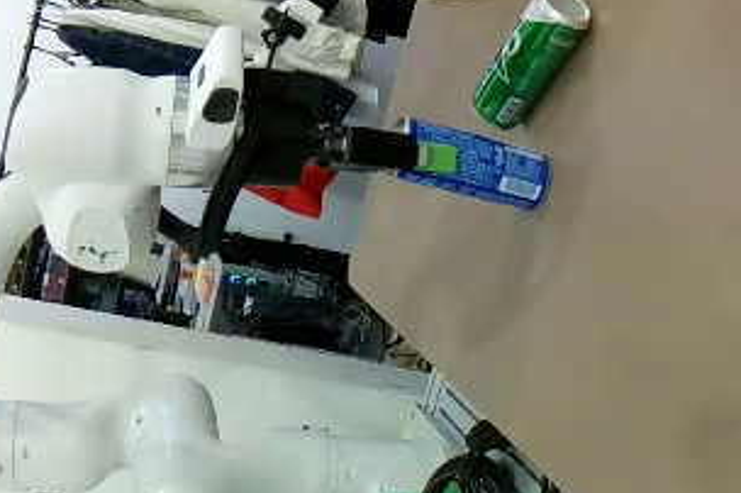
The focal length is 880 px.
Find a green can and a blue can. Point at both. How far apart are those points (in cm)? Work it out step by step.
Green can: pixel (556, 18), depth ≈ 68.7 cm
Blue can: pixel (459, 162), depth ≈ 69.8 cm
Gap across the image ≈ 14.8 cm
Depth gap = 69.8 - 68.7 = 1.1 cm
Total distance = √(gap across the image² + depth gap²) = √(14.8² + 1.1²) = 14.8 cm
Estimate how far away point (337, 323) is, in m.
4.01
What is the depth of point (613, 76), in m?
0.66
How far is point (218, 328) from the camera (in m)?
3.70
